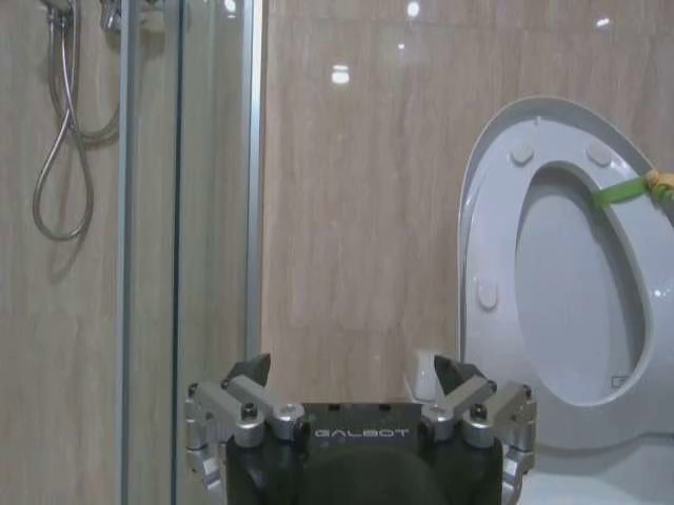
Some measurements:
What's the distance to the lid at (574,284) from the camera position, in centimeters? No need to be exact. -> 61 cm
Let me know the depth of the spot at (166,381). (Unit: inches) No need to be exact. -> 19 in
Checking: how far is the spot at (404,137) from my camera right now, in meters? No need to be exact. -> 0.90 m
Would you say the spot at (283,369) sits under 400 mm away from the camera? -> no
